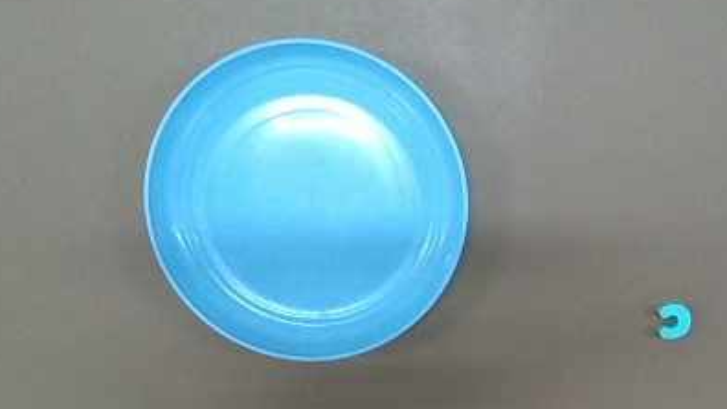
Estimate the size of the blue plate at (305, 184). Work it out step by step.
Physical size: about 19.8 cm
Opposite edges: (145, 199), (467, 199)
Size in the image = 467 - 145 = 322 px
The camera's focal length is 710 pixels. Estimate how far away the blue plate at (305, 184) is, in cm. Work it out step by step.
Depth = focal length * physical size / size in the image = 710 * 19.8 / 322 = 43.7 cm
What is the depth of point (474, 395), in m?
0.497
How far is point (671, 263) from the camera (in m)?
0.476
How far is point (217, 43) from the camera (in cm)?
43.7
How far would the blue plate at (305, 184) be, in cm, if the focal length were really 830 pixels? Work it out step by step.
Depth = focal length * physical size / size in the image = 830 * 19.8 / 322 = 51.0 cm
